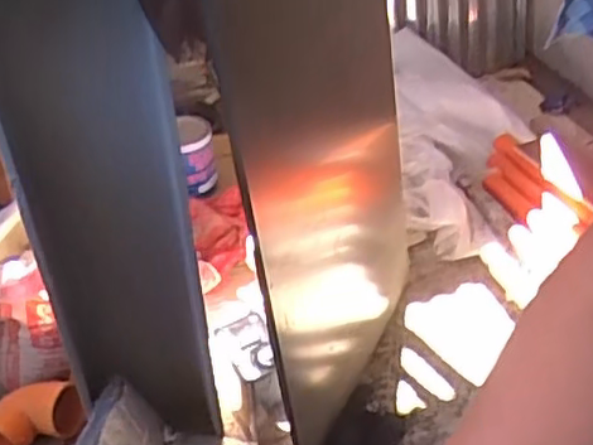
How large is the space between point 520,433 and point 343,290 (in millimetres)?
1514

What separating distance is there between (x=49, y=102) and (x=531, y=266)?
1252 millimetres

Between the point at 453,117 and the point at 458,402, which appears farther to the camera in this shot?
the point at 453,117

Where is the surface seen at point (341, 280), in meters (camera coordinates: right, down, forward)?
(0.113, 0.147, 2.021)

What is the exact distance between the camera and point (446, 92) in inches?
92.37

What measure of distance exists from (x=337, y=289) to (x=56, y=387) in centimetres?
72.7

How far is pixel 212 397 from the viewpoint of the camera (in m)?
1.813

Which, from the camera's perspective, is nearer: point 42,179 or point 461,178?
point 42,179

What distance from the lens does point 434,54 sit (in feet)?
8.044

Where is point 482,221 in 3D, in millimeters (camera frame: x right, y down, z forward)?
(471, -3, 2042)

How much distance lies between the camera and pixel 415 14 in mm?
2370

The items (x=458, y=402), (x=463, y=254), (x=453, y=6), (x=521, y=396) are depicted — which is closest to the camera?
(x=521, y=396)

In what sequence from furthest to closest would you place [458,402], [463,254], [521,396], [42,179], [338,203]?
[338,203], [463,254], [458,402], [42,179], [521,396]

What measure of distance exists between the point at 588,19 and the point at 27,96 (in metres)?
0.808

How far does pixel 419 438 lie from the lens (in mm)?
1641

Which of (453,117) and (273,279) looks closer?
(273,279)

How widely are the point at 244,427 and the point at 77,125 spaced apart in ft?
2.432

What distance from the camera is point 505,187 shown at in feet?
6.985

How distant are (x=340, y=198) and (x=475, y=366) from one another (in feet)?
2.120

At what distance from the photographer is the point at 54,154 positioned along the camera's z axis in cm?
126.8

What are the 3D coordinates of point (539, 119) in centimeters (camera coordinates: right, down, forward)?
(72.1, -30.8, 240.1)

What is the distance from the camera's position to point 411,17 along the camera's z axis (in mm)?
2371

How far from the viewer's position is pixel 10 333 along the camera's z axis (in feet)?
5.485
